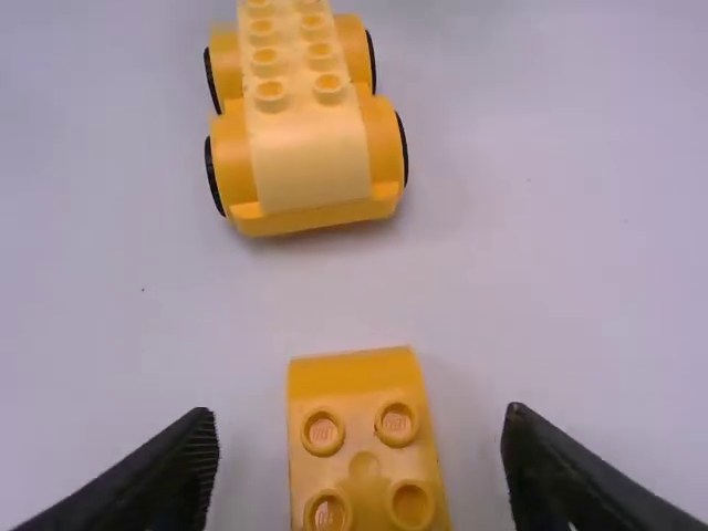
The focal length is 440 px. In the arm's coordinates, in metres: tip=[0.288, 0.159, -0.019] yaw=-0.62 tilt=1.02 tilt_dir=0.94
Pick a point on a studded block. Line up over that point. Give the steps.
Studded block: pixel (365, 437)
Going straight down, the gripper lands at: (358, 429)
Error right in the image ≈ 0.002 m
Error up in the image ≈ -0.002 m
Image right, in the arm's axes = (cos(yaw), sin(yaw)) = (cos(-0.62), sin(-0.62)) = (0.814, -0.581)
Image up, in the arm's axes = (-sin(yaw), cos(yaw)) = (0.581, 0.814)
Move = error right × image right + error up × image up = 0.002 × (0.814, -0.581) + (-0.002) × (0.581, 0.814) = (0.000, -0.003) m
Target = tip + move = (0.288, 0.159) + (0.000, -0.003) = (0.288, 0.156) m
Length of the move = √(0.000² + (-0.003)²) = 0.003 m
Lined up before moving (within 0.02 m)? 0.003 < 0.02, so yes
